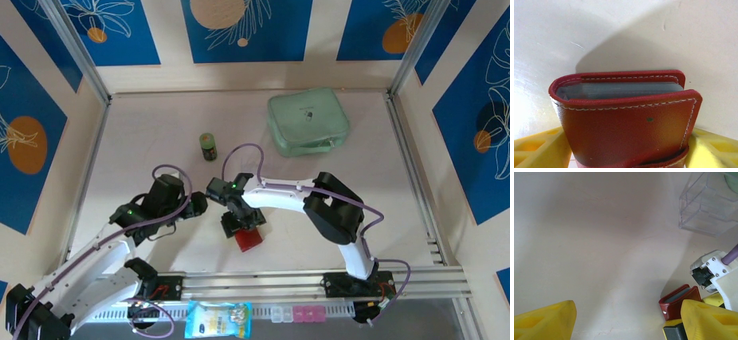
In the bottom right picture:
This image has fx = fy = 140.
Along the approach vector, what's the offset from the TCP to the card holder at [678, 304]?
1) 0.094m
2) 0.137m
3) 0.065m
1)
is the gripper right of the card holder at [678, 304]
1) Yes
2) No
2)
